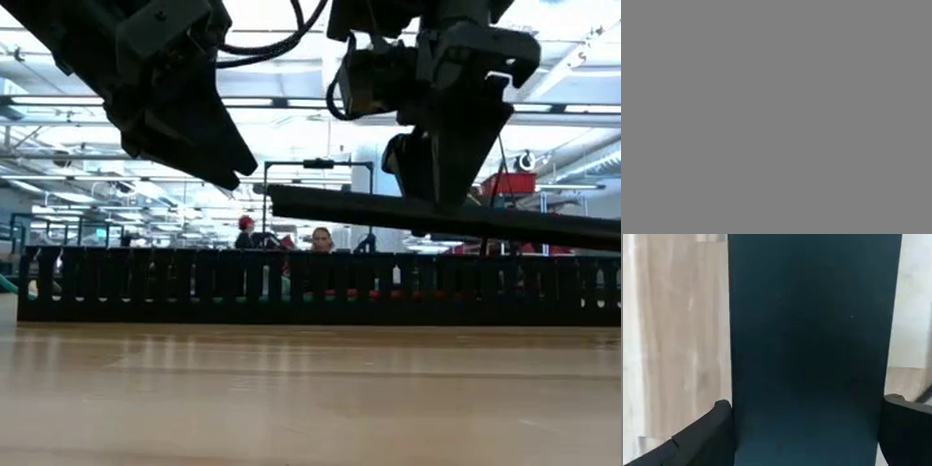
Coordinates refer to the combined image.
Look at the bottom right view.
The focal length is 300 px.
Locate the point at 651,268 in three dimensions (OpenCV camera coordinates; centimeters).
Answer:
(-7.7, -4.9, 18.4)

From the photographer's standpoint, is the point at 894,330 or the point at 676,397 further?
the point at 676,397

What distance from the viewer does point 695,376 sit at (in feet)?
0.623

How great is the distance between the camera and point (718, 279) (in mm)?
179

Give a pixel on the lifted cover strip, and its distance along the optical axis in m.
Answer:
(814, 328), 0.092 m

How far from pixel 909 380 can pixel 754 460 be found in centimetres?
10.9

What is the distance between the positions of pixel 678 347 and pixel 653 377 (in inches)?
1.06

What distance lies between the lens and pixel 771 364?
95mm

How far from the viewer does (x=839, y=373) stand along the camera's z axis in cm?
9.5

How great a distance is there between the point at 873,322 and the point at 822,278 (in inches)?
0.81

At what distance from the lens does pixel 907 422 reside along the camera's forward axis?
0.277 ft

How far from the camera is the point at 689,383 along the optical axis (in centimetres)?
19.1

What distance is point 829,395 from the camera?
0.316ft

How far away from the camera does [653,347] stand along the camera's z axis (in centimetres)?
19.2

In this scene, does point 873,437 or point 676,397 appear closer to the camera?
point 873,437

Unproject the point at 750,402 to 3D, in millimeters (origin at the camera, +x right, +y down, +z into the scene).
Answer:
(-9, 17, 98)

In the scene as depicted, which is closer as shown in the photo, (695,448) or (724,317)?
(695,448)
